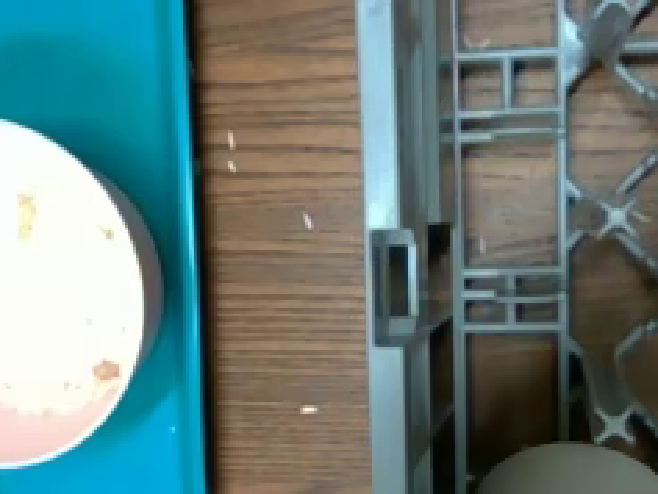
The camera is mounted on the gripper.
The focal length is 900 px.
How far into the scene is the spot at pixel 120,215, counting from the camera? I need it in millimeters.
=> 305 millimeters
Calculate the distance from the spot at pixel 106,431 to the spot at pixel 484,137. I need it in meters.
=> 0.184 meters
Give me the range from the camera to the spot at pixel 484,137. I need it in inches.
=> 12.0 inches
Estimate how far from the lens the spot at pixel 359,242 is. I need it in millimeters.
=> 329 millimeters
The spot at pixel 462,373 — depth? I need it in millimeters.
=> 304 millimeters
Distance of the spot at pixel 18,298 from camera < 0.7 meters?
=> Yep
